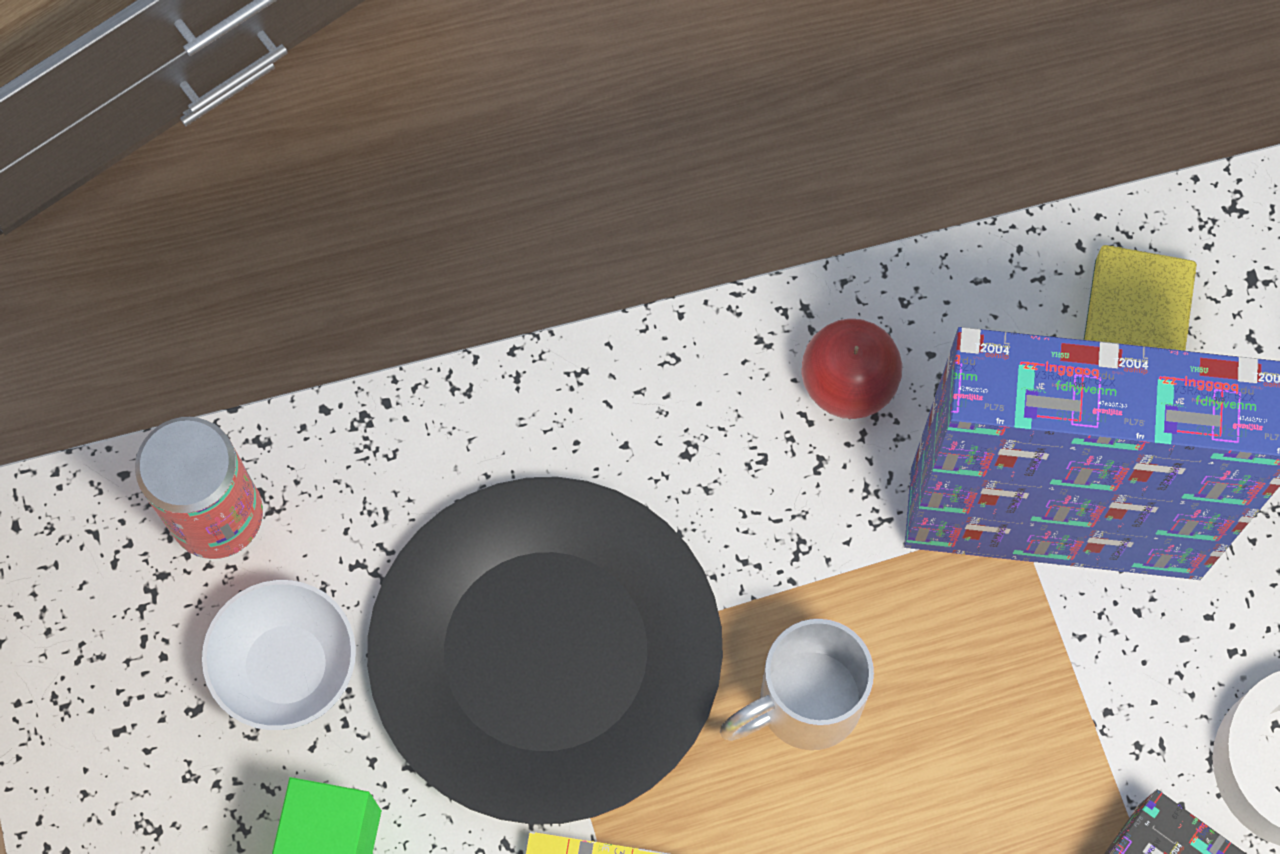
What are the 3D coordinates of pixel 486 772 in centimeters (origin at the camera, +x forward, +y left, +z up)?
(159.8, 10.3, -23.2)

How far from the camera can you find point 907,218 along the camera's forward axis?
261.3 centimetres

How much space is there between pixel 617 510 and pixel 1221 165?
51.7 centimetres

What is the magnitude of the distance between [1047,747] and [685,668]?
0.823ft

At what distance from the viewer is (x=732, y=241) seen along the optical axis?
8.549ft

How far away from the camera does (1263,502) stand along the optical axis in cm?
146.9

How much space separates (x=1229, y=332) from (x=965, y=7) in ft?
3.511

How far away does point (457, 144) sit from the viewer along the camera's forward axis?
2.645 meters

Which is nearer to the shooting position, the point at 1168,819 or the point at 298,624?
the point at 1168,819

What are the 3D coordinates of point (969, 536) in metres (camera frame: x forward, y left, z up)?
(1.612, -0.223, -0.074)

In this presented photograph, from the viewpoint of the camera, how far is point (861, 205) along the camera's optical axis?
261.8cm

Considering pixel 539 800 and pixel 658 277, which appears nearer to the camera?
pixel 539 800

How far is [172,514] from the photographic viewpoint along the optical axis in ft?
5.093

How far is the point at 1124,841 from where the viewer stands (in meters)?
1.526

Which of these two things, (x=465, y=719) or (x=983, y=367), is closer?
(x=983, y=367)

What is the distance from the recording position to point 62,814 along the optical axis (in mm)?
1603

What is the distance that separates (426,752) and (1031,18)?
1412 mm
